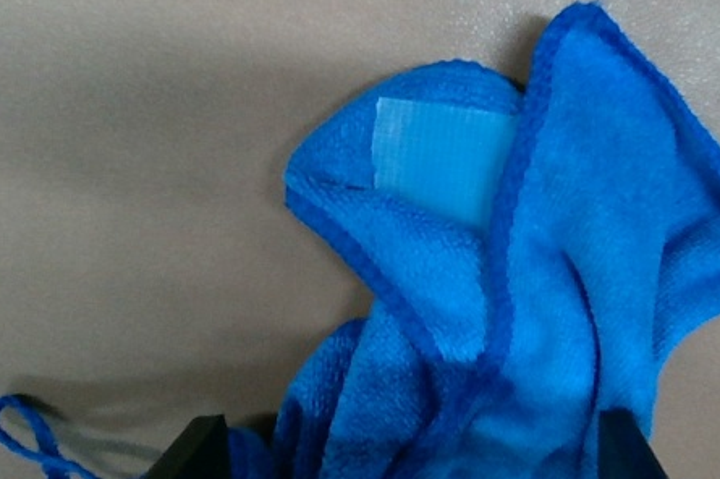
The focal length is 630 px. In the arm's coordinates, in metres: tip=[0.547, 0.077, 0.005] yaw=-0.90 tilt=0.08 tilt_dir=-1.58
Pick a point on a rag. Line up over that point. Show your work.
Rag: at (533, 340)
Going straight down, the gripper lands at: (413, 424)
Offset right in the image ≈ 0.027 m
Offset up in the image ≈ 0.029 m
Image right, in the arm's axes = (cos(yaw), sin(yaw)) = (cos(-0.90), sin(-0.90)) = (0.622, -0.783)
Image up, in the arm's axes = (-sin(yaw), cos(yaw)) = (0.783, 0.622)
Move = offset right * image right + offset up * image up = 0.027 * (0.622, -0.783) + 0.029 * (0.783, 0.622) = (0.040, -0.003) m
New position = tip + move = (0.547, 0.077) + (0.040, -0.003) = (0.587, 0.074) m
Distance to move = sqrt(0.040^2 + (-0.003)^2) = 0.040 m
Lined up to begin with (within 0.02 m)? 0.040 >= 0.02, so no
